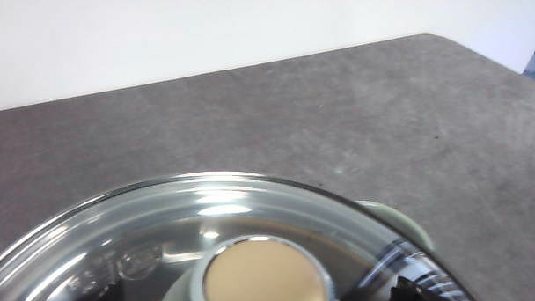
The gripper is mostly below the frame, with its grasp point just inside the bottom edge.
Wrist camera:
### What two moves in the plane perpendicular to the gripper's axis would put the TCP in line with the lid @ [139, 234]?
69 mm left and 21 mm down

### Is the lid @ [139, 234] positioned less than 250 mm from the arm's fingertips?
Yes

